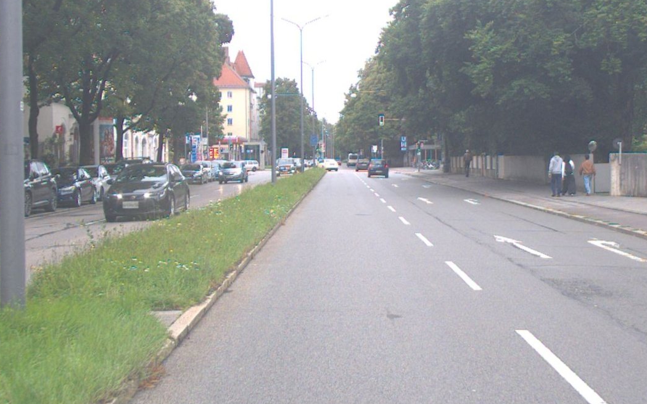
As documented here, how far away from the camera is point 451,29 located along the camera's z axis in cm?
4644

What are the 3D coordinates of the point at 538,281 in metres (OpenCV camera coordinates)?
(2.77, 0.98, 12.76)

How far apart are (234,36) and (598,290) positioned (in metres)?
66.6

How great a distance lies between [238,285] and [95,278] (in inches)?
90.5

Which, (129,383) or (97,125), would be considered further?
(97,125)

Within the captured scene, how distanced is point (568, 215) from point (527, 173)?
1086 inches

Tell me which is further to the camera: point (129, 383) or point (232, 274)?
point (232, 274)

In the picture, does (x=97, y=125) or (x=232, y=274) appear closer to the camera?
(x=232, y=274)

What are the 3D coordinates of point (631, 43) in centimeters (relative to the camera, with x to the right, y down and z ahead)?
(1299, -635, 4124)

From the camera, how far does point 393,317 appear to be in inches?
387

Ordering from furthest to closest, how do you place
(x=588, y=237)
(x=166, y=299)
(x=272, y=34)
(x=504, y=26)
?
(x=504, y=26) > (x=272, y=34) > (x=588, y=237) > (x=166, y=299)

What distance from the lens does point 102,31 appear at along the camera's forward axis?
40988 millimetres

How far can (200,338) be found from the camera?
8.74 meters

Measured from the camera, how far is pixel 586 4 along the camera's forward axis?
4163 cm

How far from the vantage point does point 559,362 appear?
7.68 meters

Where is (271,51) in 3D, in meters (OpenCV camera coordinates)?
(-1.87, -5.19, 35.98)

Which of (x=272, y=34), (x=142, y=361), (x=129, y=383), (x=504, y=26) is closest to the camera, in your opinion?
(x=129, y=383)

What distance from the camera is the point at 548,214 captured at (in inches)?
1134

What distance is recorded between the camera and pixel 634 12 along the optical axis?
39198mm

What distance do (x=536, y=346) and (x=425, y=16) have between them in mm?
38506

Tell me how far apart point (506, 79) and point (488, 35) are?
198 cm

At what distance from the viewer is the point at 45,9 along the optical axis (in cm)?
3721

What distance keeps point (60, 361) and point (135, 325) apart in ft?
4.11
